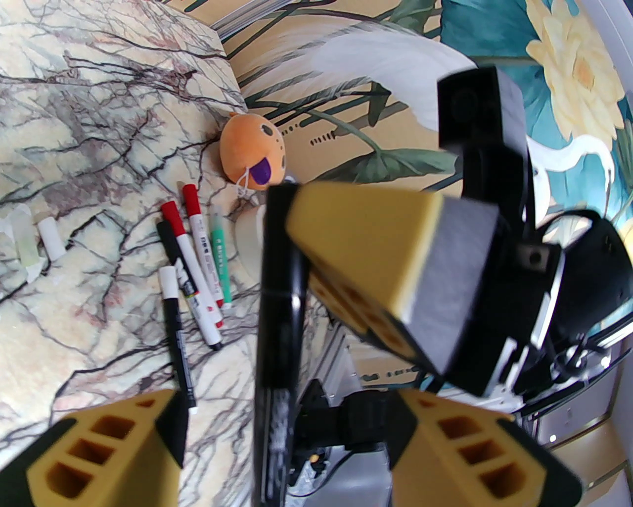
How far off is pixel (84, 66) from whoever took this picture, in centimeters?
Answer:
26.4 centimeters
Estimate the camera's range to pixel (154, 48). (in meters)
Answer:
0.389 meters
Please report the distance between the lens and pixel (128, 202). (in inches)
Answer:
11.5 inches
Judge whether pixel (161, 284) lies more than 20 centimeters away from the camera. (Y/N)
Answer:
Y
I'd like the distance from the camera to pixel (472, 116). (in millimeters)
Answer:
128 millimeters
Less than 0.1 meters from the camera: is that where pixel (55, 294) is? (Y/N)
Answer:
N
